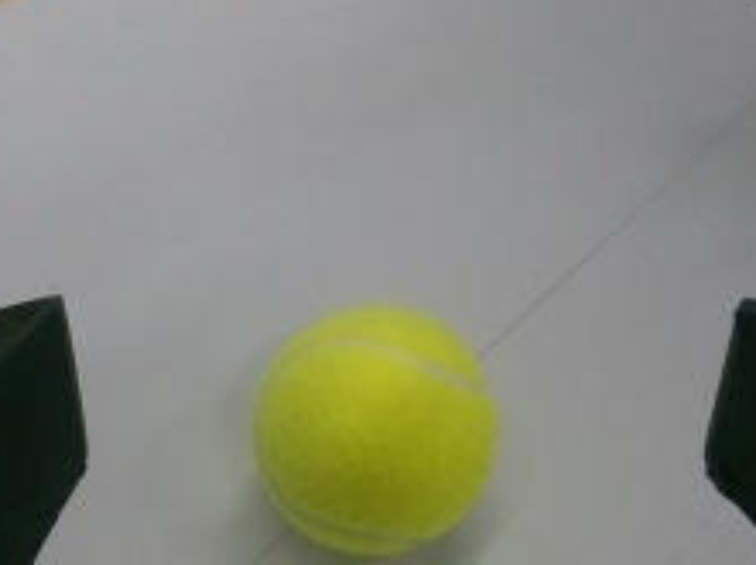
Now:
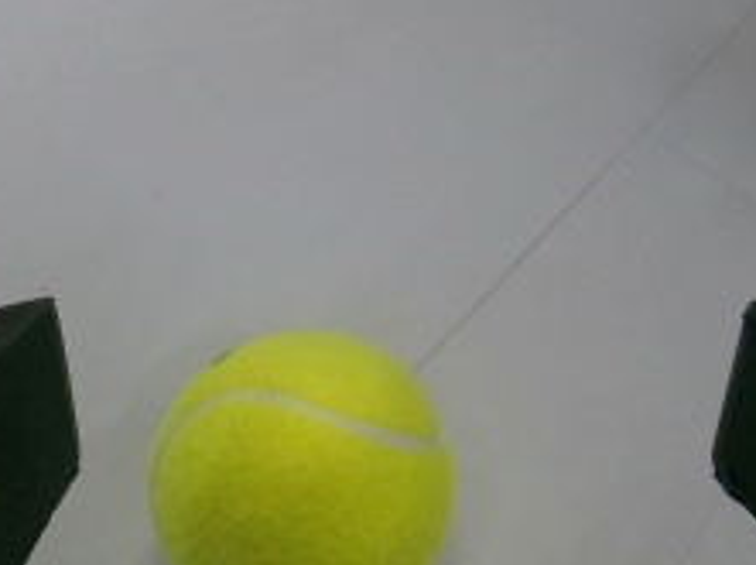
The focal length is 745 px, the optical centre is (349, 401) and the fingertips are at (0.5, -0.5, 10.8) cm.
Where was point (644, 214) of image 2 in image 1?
[661, 258]
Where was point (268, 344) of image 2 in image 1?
[354, 311]
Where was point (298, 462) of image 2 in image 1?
[377, 384]
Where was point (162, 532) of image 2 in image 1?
[263, 455]
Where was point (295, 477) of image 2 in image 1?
[376, 396]
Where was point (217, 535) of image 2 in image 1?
[312, 443]
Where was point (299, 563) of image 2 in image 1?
[376, 464]
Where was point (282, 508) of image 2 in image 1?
[364, 419]
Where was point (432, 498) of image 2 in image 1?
[481, 427]
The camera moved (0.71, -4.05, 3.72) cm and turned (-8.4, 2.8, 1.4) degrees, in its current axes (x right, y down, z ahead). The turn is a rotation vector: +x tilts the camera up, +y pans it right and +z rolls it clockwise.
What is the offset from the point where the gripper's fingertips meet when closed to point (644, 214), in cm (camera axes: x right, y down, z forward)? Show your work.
Match in image 1: (661, 258)
Lens distortion: small
With the camera's turn undone = (661, 258) rotated by (8.4, -2.8, -1.4) degrees = (626, 137)
Disparity in y = 137 − 214 = -77 px
Pixels from centre = 137 − 401 = -264 px
Depth = (focal length × move down − pixels from centre × move ahead) ÷ disparity = (745 × (-4.05) − (-264) × 3.72) ÷ (-77) = (-3017.25 − (-982.08)) ÷ (-77) = -2035.17 ÷ (-77) = 26.4 cm
Right of the camera = (x − centre x) × depth ÷ focal length = (644 − 349) × 26.4 ÷ 745 = 10.5 cm
Down from the camera = (y − centre y) × depth ÷ focal length = (214 − 401) × 26.4 ÷ 745 = -6.6 cm
From the fingertips = (right, down, depth) − fingertips = (10.5, -6.6, 26.4) − (0.5, -0.5, 10.8) = (10.0, -6.1, 15.6) cm
Would the fingertips close on that exact spot? no
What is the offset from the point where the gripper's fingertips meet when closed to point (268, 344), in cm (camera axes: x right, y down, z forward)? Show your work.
Match in image 1: (354, 311)
Lens distortion: small
With the camera's turn undone = (354, 311) rotated by (8.4, -2.8, -1.4) degrees = (313, 198)
Disparity in y = 198 − 344 = -146 px
Pixels from centre = 198 − 401 = -203 px
Depth = (focal length × move down − pixels from centre × move ahead) ÷ disparity = (745 × (-4.05) − (-203) × 3.72) ÷ (-146) = (-3017.25 − (-755.16)) ÷ (-146) = -2262.09 ÷ (-146) = 15.5 cm
Right of the camera = (x − centre x) × depth ÷ focal length = (268 − 349) × 15.5 ÷ 745 = -1.7 cm
Down from the camera = (y − centre y) × depth ÷ focal length = (344 − 401) × 15.5 ÷ 745 = -1.2 cm
From the fingertips = (right, down, depth) − fingertips = (-1.7, -1.2, 15.5) − (0.5, -0.5, 10.8) = (-2.2, -0.7, 4.7) cm
Would the fingertips close on that exact spot? no
